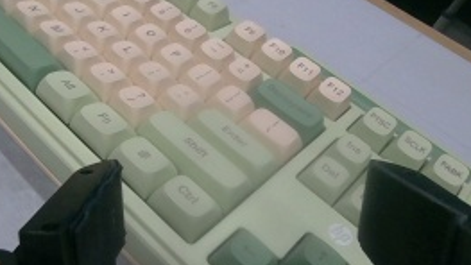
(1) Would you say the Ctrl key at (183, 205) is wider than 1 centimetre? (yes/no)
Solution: Yes
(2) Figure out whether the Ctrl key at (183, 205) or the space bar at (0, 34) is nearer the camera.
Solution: The Ctrl key
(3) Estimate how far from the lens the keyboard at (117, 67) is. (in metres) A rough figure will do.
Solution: 0.18 metres
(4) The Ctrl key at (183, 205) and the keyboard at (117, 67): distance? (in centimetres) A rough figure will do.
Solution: 8 centimetres
